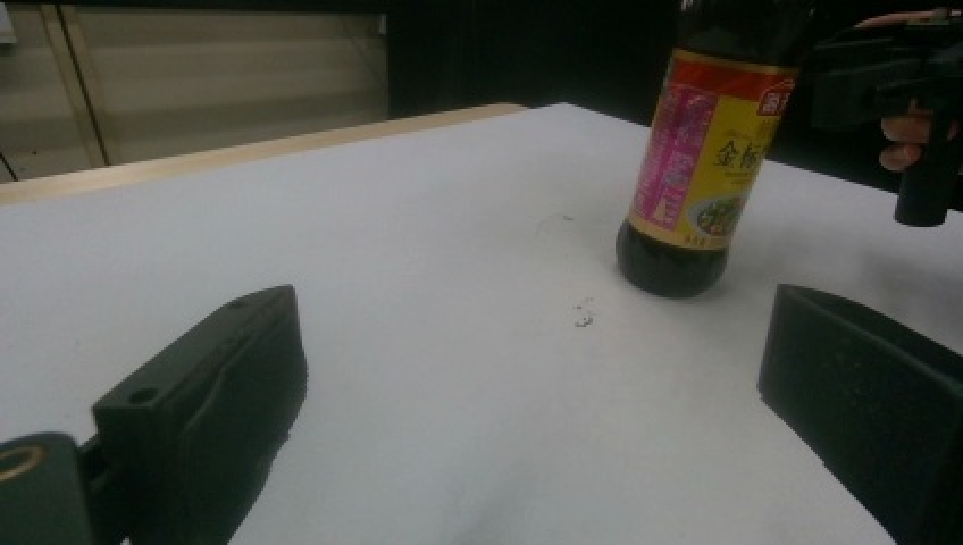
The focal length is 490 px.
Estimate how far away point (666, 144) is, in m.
0.262
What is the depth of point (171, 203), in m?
0.321
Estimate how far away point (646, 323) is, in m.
0.269
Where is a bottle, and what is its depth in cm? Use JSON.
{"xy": [743, 39], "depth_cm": 22.2}
